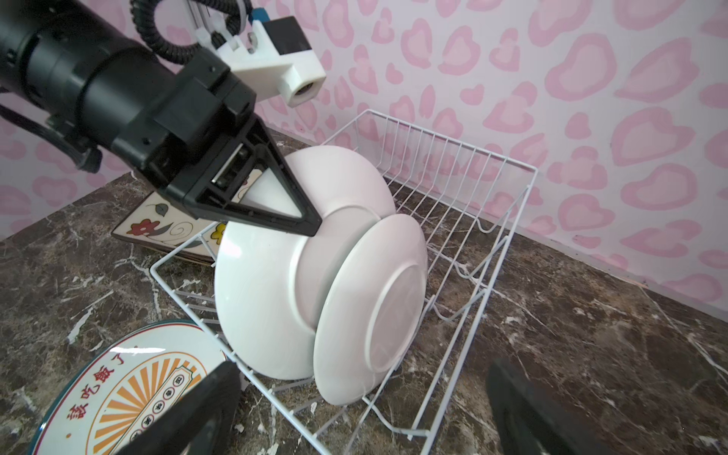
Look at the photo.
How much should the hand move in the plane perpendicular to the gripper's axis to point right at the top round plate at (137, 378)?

27.9 cm left / 20.8 cm down.

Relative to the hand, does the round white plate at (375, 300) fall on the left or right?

Right.

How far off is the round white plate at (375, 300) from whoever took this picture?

Approximately 21.5 cm.

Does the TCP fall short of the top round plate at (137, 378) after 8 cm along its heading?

Yep.

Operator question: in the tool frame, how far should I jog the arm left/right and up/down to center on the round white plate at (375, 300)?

1.0 cm right / 5.9 cm down.

